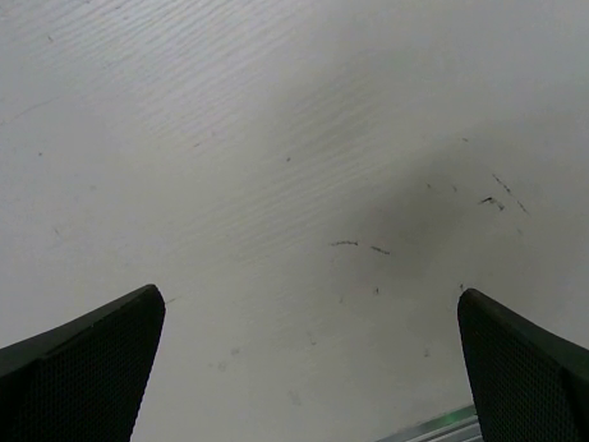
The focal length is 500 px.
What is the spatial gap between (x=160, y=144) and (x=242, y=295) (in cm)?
9.9

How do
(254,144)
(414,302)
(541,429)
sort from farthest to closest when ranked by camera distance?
(414,302)
(254,144)
(541,429)

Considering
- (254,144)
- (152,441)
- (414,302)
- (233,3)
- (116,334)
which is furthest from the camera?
(152,441)

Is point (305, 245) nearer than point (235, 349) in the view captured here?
Yes

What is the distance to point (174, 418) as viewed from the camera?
0.338 meters

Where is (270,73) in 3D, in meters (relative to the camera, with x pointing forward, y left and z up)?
(0.264, 0.012, 0.076)

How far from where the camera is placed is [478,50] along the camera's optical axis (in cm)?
25.1

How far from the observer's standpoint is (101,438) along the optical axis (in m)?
0.117

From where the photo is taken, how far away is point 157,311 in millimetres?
155

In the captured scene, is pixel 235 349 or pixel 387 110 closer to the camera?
pixel 387 110

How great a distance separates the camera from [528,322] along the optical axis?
0.109 m

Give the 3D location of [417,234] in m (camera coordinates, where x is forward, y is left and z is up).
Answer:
(0.284, -0.071, -0.008)

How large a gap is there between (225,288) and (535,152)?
0.633ft

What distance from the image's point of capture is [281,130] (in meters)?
0.272

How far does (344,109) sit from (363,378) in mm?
170

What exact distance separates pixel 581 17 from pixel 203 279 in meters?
0.248

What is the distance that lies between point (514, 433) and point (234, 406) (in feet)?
0.860

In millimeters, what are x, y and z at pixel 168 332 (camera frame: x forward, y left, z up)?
(317, 79, -70)

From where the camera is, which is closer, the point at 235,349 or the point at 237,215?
the point at 237,215

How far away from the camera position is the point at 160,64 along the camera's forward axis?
26.7 centimetres

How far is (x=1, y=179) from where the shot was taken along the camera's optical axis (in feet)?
0.964

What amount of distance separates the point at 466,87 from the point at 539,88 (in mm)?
38

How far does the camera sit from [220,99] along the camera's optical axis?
10.63 inches
